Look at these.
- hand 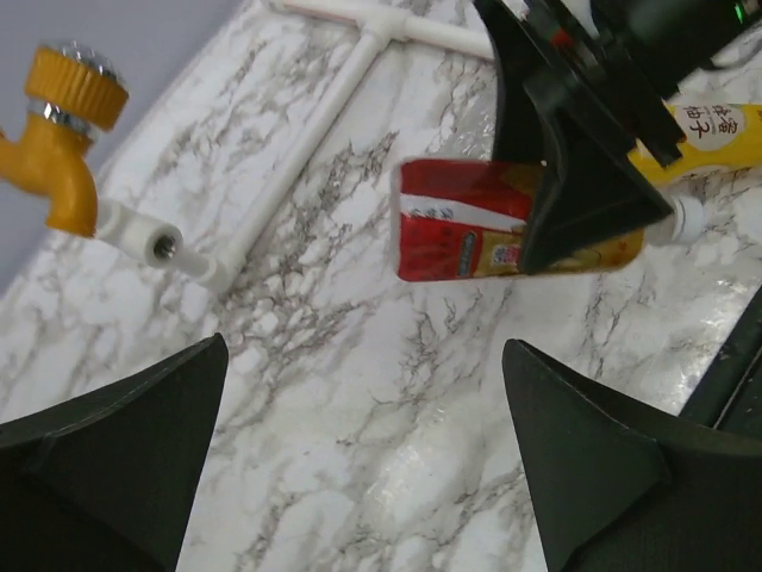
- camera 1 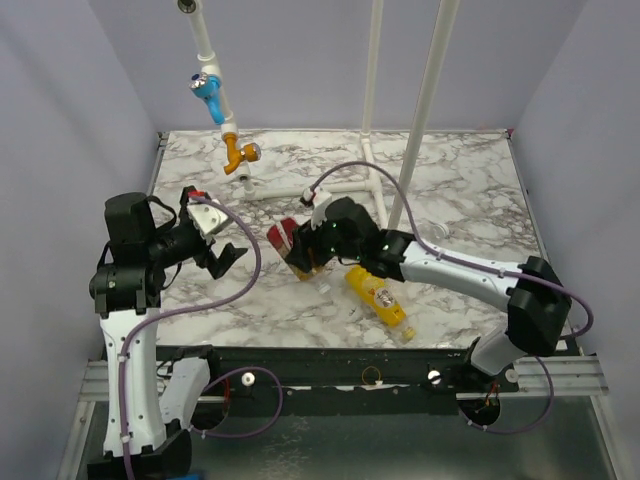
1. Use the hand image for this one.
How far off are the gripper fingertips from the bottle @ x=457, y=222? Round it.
Close to 5 inches.
